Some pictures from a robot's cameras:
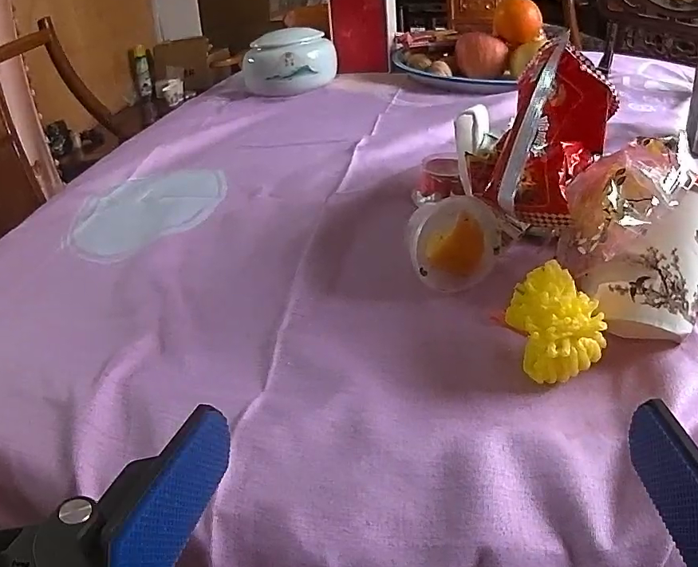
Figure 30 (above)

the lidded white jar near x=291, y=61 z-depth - 614 millimeters
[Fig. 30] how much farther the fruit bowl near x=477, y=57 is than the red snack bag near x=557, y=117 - 357 millimeters
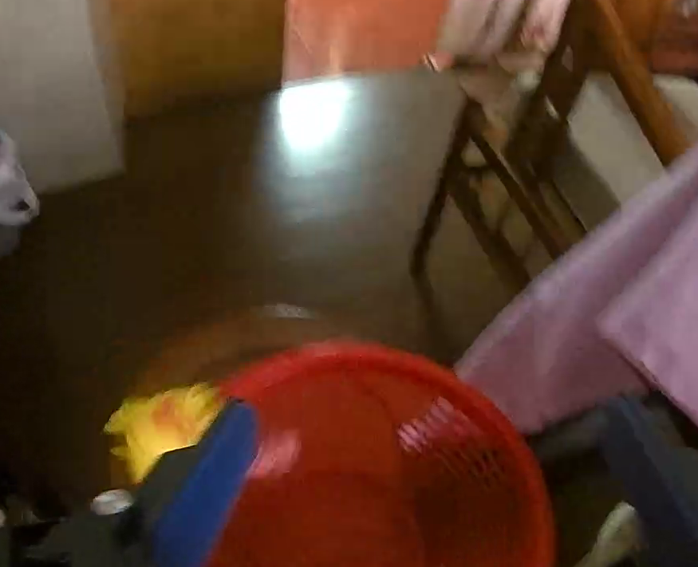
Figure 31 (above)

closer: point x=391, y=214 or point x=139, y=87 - point x=391, y=214
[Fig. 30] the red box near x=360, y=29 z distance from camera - 692 millimeters
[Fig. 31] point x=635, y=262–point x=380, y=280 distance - 845 millimeters
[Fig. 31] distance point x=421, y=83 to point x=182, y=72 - 773 millimeters
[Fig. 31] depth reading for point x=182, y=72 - 1342 millimeters
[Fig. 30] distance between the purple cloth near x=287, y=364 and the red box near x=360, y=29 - 624 millimeters
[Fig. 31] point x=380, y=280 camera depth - 1023 millimeters
